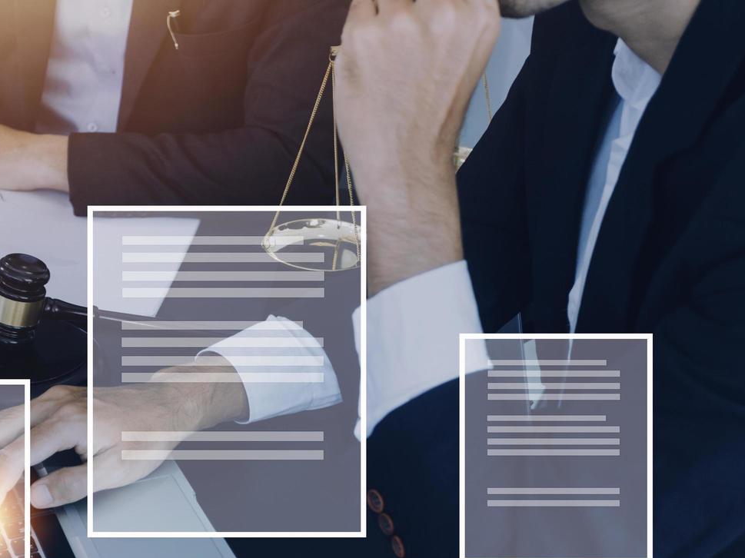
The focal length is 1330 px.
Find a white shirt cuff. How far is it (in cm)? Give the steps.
Location: (418, 337)
Opposite edges: (357, 433), (465, 265)
Apparent size = sqrt((465 - 357)^2 + (433 - 265)^2) = 200 px
Physical size ≈ 11.8 cm
Distance from the camera = focal length * physical size / apparent size = 1330 * 11.8 / 200 = 78.5 cm
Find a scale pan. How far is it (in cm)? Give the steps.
Location: (316, 244)
Opposite edges: (261, 241), (359, 246)
Apparent size = sqrt((359 - 261)^2 + (246 - 241)^2) = 98 px
Physical size ≈ 7.5 cm
Distance from the camera = focal length * physical size / apparent size = 1330 * 7.5 / 98 = 101.8 cm
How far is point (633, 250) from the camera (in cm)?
82.4
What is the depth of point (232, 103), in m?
1.282
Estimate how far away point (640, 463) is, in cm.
73.6
